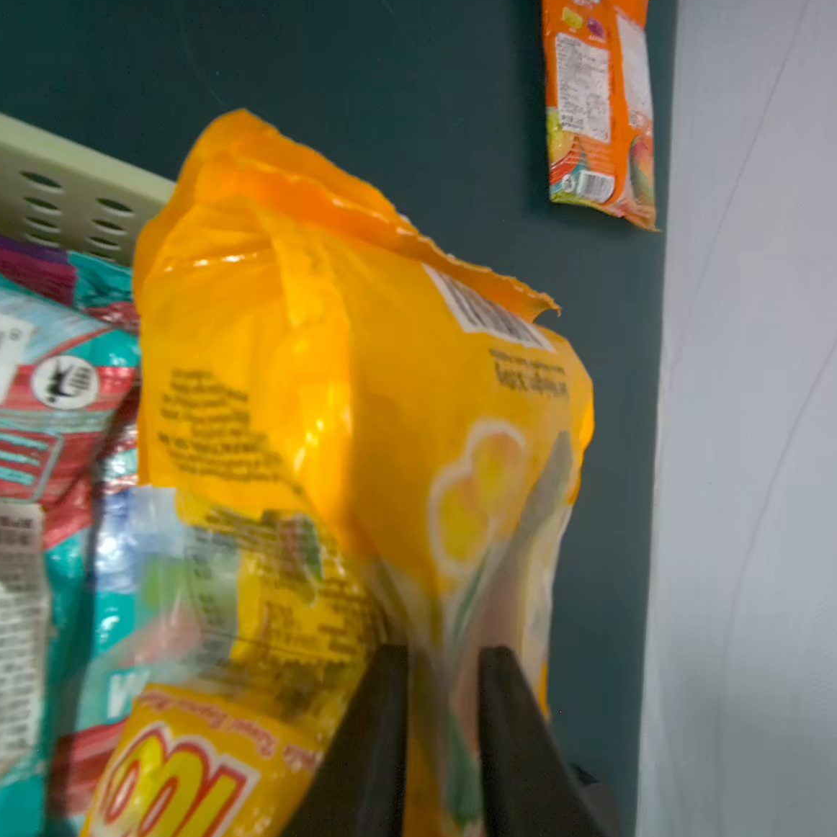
### To aim the TCP right at the yellow packet seen at (340,366), is that up or down in the image?
Go up.

### Along the direction of approach, how far does the yellow packet seen at (340,366) lie ahead of the tips? Report lengths in cm.
That'd be 0.9 cm.

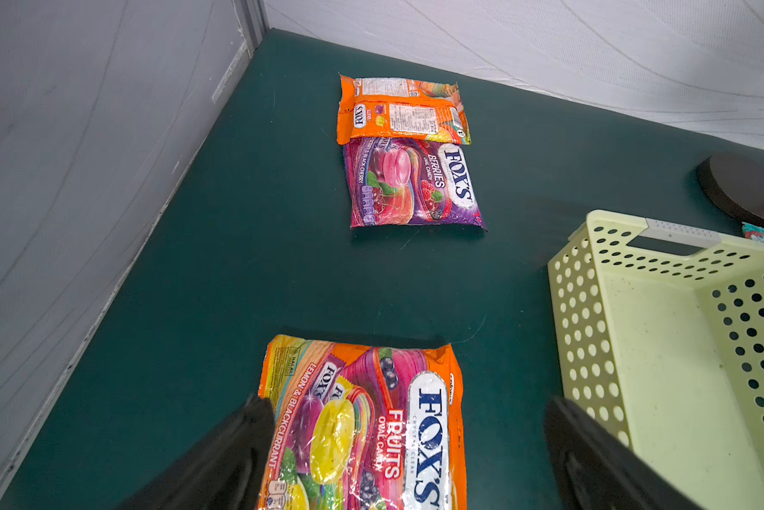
### To aim the TCP right at the orange packet seen at (366,430), is that up or down in the image?
Go down.

### Along the direction of approach, how far does the orange packet seen at (366,430) lie ahead of the tips? Report lengths in cm.
That'd be 7.7 cm.

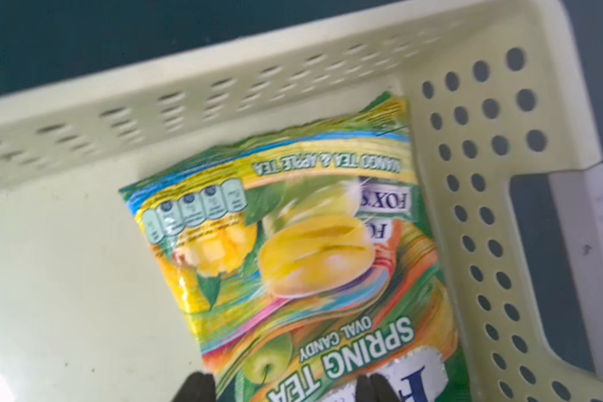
### Along the direction of approach, how far does the green-yellow candy packet seen at (300,259) lie ahead of the tips? Report lengths in cm.
That'd be 7.1 cm.

